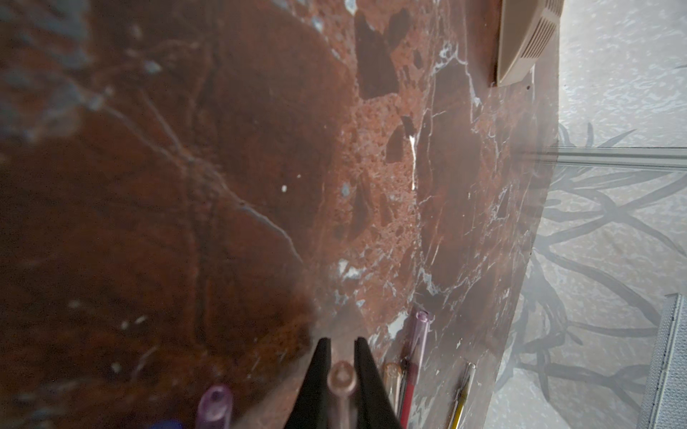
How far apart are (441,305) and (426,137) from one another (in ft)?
0.429

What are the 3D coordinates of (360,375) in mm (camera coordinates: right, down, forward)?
(6, 46, 73)

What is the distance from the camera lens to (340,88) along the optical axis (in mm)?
83

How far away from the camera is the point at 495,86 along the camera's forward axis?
0.622 feet

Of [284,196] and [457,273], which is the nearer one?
[284,196]

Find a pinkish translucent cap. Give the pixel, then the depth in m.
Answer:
[342,379], 0.073 m

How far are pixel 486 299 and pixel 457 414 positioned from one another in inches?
5.39

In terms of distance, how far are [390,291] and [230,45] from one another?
12.2 cm

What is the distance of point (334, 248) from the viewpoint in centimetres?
9.6

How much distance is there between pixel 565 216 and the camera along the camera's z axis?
0.594m

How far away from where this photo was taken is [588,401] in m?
0.496

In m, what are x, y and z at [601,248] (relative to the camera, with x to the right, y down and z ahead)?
(0.587, 0.074, 0.540)

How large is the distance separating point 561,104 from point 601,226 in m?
0.285

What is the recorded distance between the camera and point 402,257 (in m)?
0.136

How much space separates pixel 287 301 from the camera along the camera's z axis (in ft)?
0.276

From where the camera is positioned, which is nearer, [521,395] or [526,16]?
[526,16]

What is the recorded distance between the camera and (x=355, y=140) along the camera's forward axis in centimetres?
9.3

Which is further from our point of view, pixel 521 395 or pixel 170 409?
pixel 521 395
